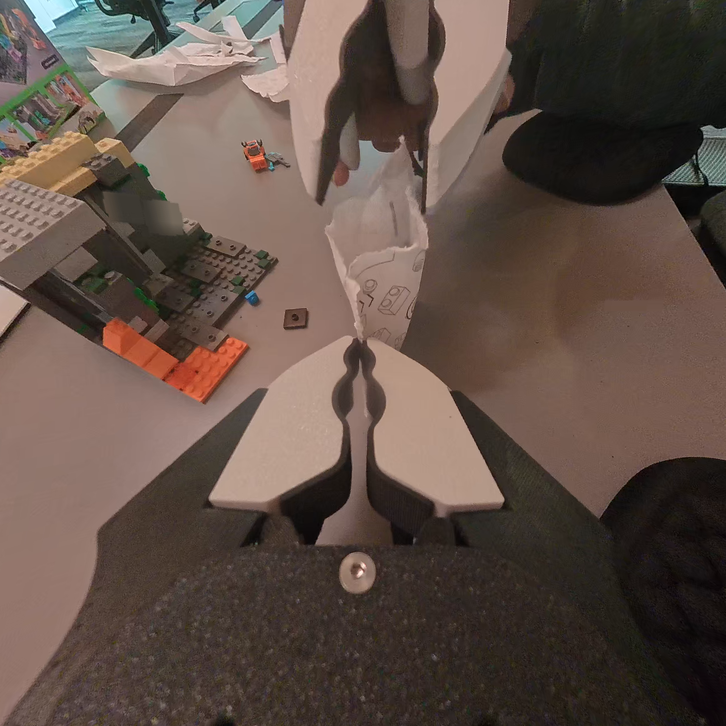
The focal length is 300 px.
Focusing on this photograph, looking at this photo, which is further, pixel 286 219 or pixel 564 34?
pixel 286 219

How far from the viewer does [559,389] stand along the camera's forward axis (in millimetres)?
178

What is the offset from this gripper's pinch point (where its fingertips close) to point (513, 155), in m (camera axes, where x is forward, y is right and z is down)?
(0.138, 0.140, -0.182)

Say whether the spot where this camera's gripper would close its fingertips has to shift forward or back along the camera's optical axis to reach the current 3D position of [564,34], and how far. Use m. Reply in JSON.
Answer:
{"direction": "forward", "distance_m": 0.054}

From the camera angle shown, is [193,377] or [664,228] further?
[664,228]

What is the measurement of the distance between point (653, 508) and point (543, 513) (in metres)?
0.115

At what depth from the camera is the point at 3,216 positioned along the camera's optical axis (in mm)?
147

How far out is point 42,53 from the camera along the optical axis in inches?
14.81

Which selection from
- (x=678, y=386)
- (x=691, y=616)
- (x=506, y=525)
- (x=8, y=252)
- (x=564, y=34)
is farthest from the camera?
(x=564, y=34)

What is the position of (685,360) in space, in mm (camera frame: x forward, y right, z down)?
(179, 190, -2)

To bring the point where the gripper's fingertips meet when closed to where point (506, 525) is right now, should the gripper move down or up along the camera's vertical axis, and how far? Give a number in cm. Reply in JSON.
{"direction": "down", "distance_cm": 4.1}

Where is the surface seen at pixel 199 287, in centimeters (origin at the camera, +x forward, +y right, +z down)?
(24.6, -13.2, -6.1)

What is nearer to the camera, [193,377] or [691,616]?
[691,616]

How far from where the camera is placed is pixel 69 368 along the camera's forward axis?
0.722 ft

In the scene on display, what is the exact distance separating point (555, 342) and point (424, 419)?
0.155 metres

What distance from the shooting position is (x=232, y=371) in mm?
207

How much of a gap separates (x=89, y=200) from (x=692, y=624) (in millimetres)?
366

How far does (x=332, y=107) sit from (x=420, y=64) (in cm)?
6.8

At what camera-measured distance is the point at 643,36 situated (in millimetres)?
200

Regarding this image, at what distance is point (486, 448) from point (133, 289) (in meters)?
0.189

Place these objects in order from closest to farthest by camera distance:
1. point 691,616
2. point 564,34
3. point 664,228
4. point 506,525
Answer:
point 506,525
point 691,616
point 564,34
point 664,228

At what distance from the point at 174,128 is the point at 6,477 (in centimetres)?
44.4

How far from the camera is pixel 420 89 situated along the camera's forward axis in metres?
0.156

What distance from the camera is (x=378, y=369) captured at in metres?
0.104

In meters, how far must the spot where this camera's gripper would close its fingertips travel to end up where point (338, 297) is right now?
0.097

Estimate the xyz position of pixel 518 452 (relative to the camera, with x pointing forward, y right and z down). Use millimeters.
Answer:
(76, 39, 22)

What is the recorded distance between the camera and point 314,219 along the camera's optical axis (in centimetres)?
28.0
